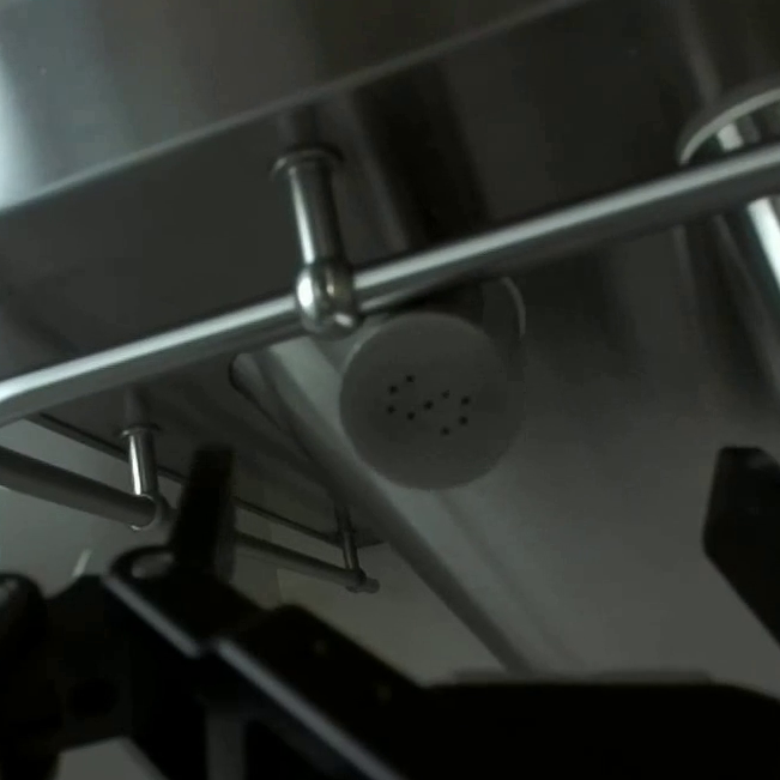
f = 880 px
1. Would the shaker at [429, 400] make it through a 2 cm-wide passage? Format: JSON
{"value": false}
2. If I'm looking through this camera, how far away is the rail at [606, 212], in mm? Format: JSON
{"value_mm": 153}
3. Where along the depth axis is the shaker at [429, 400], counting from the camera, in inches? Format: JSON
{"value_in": 6.7}
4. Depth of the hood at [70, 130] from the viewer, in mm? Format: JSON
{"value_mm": 174}
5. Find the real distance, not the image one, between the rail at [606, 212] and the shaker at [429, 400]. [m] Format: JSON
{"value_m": 0.047}
